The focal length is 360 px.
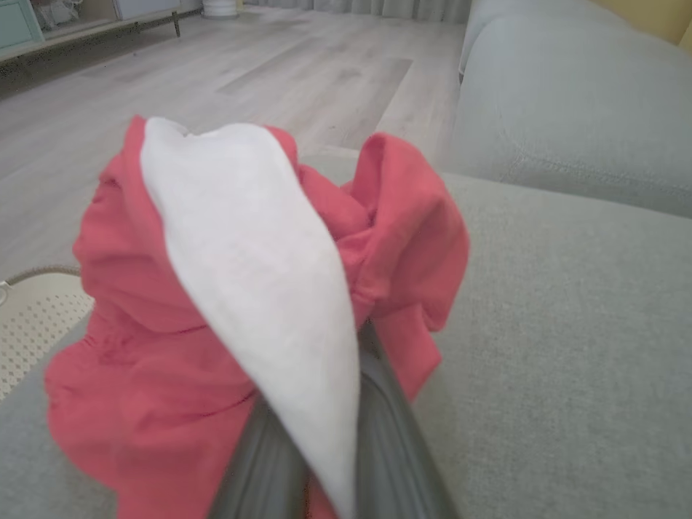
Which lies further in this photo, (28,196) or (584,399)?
(28,196)

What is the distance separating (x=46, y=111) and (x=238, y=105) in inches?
29.17

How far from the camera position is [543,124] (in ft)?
1.560

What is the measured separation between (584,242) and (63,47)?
2.792 metres

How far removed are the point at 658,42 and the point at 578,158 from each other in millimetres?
808

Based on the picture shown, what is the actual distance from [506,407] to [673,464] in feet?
0.206

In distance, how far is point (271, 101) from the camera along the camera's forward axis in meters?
1.473

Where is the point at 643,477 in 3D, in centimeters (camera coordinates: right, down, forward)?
(11.0, 8.0, 12.7)

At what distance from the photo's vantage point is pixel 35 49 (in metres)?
1.446

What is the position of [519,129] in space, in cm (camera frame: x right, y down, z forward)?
(22.9, -17.2, 48.2)

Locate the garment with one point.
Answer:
[153, 289]

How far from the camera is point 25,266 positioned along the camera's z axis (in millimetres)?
713

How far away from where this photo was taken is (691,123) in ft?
1.519

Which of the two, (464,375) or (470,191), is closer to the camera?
(464,375)

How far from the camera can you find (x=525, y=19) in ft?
3.492

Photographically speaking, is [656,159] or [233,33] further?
[233,33]

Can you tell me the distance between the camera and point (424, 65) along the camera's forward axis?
2021mm

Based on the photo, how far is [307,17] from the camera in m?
2.964
